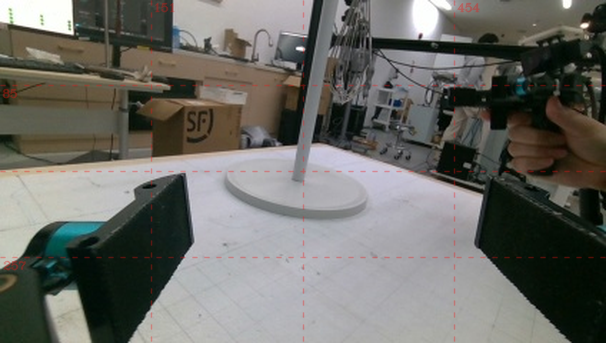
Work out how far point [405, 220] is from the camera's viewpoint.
Roughly 41.6cm.
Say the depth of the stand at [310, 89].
Roughly 42.5cm.
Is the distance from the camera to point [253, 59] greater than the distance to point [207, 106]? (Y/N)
Y.
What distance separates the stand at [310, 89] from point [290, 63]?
Roughly 337.9cm.
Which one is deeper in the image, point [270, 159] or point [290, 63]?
Point [290, 63].
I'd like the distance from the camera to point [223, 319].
Roughly 20.5cm.
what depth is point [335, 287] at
Roughly 25.5cm.
